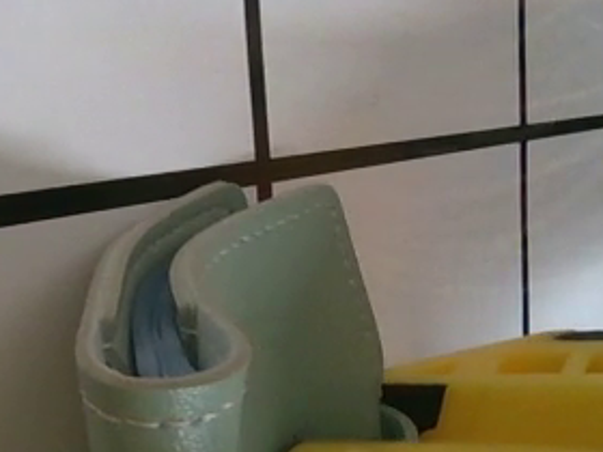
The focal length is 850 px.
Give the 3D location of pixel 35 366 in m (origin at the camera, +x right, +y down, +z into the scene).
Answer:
(-0.034, 0.018, 0.106)

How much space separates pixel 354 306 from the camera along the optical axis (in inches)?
5.22

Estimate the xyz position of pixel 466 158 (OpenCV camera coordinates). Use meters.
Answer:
(0.035, -0.015, 0.199)

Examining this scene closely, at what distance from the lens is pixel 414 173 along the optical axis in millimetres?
181

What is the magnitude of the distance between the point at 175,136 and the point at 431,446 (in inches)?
2.23

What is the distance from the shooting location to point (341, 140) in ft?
0.527

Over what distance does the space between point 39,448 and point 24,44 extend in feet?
0.172

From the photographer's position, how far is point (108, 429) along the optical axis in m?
0.070

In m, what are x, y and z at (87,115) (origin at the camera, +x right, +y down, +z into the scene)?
(-0.029, -0.015, 0.113)

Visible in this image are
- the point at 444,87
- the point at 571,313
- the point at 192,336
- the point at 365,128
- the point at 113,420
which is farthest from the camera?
the point at 571,313

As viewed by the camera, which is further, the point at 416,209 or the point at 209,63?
the point at 416,209

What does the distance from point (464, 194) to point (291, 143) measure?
0.206 ft

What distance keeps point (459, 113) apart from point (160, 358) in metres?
0.116

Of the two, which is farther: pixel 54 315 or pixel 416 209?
pixel 416 209

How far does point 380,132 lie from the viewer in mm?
170

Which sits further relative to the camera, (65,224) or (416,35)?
(416,35)

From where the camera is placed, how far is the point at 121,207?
11.8 centimetres

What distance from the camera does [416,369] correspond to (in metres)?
0.147

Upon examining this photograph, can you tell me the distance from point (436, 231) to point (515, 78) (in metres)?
0.050

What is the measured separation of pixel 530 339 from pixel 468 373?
18 mm

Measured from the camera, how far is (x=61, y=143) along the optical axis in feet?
0.359

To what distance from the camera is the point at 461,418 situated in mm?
139

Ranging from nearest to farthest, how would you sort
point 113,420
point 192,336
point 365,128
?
point 113,420
point 192,336
point 365,128
